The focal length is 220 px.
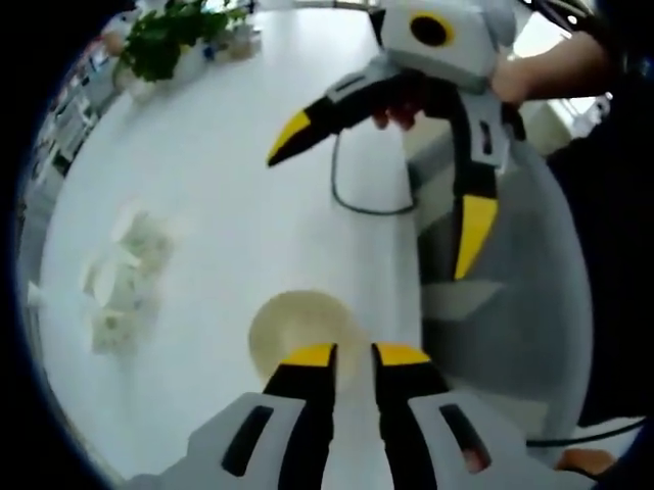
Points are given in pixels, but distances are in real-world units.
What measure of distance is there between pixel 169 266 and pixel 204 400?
6.77 inches

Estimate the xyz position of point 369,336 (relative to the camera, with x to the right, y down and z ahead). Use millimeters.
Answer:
(22, 92, 222)

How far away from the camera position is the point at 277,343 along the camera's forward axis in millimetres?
129

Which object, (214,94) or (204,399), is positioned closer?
(204,399)

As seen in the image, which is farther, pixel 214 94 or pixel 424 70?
pixel 214 94

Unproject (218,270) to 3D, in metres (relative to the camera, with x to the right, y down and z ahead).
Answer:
(-0.152, 0.022, 0.219)

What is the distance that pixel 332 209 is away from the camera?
0.260m

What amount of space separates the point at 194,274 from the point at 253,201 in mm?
118

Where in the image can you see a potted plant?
(169, 41)

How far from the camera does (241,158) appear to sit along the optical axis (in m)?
0.268

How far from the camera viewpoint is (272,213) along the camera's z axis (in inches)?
9.78

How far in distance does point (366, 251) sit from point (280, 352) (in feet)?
0.504

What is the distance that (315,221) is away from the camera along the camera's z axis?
25.3 centimetres

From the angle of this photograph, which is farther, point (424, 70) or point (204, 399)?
point (204, 399)

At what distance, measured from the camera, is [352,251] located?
0.248 meters

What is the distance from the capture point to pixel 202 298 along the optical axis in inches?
8.10

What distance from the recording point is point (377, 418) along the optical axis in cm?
19.2
